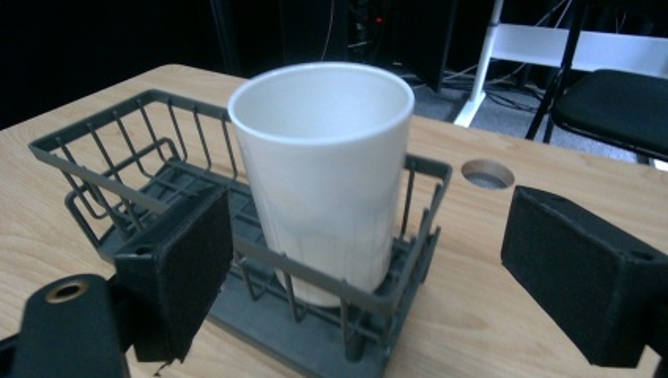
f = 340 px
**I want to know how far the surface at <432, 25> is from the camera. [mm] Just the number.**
1537

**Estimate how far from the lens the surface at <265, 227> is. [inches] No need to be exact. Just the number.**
6

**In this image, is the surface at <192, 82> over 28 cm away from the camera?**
Yes

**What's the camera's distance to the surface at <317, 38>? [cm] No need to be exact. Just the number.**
142

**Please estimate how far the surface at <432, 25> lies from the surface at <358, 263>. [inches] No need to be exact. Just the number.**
65

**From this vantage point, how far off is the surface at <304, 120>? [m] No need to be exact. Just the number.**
0.17

